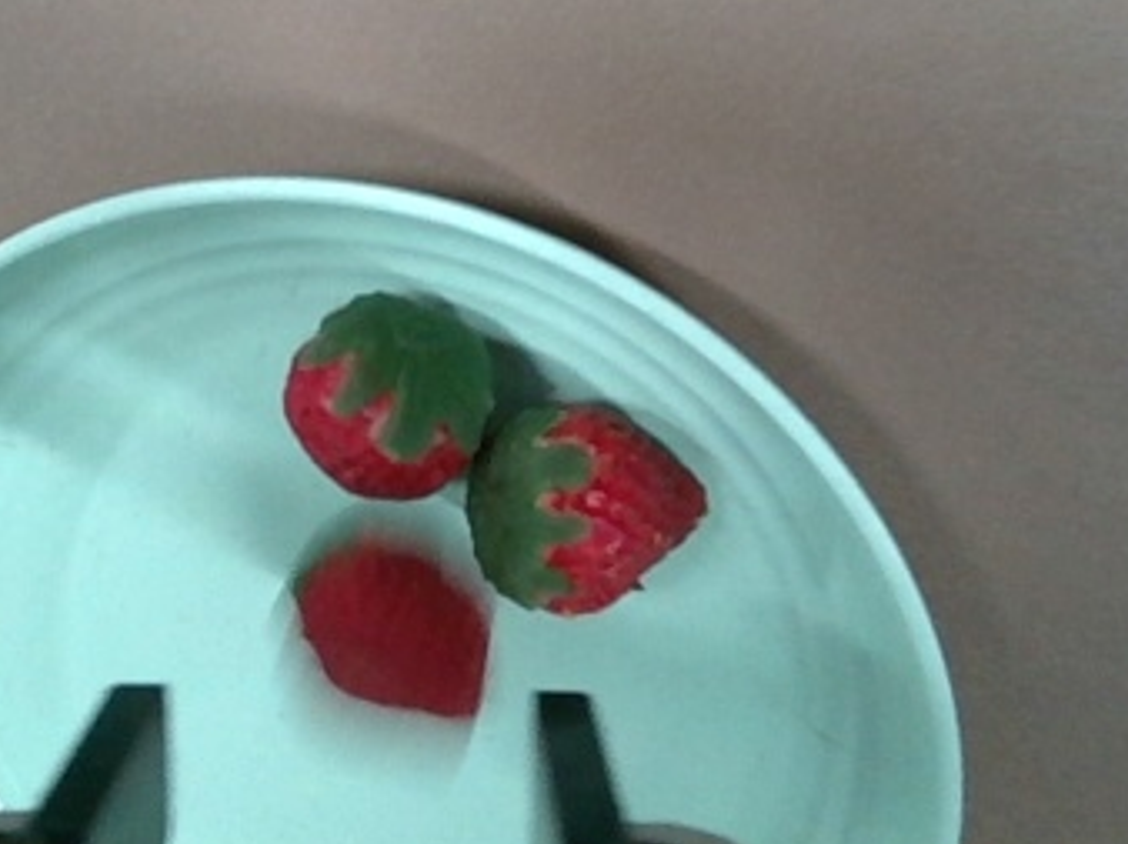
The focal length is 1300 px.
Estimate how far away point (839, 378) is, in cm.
20.2
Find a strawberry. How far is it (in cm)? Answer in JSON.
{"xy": [585, 502], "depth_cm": 18.4}
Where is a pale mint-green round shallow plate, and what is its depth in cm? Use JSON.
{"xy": [65, 502], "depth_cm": 23.5}
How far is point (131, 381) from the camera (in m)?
0.22
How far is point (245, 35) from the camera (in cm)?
20.5
